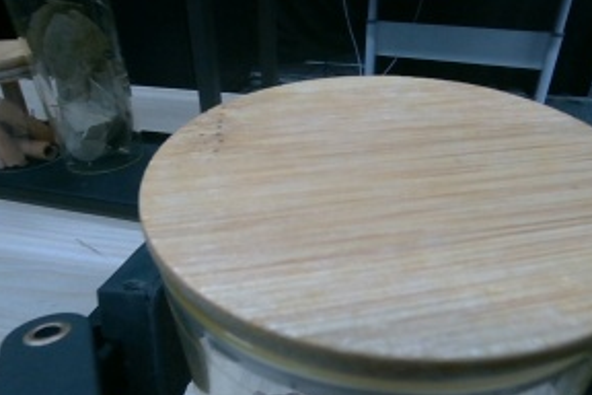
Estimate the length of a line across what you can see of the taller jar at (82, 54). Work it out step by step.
Actual span ≈ 6.4 cm
Edge pixels: (33, 72), (119, 42)
Apparent span = √((119 − 33)² + (72 − 42)²) = 91 px
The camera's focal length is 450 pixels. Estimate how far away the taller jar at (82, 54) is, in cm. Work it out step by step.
Depth = focal length × actual span ÷ apparent span = 450 × 6.4 ÷ 91 = 31.6 cm
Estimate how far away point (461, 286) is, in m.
0.053
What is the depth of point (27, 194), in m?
0.348
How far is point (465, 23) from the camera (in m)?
1.916
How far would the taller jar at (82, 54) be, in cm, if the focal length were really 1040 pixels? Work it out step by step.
Depth = focal length × actual span ÷ apparent span = 1040 × 6.4 ÷ 91 = 73.1 cm
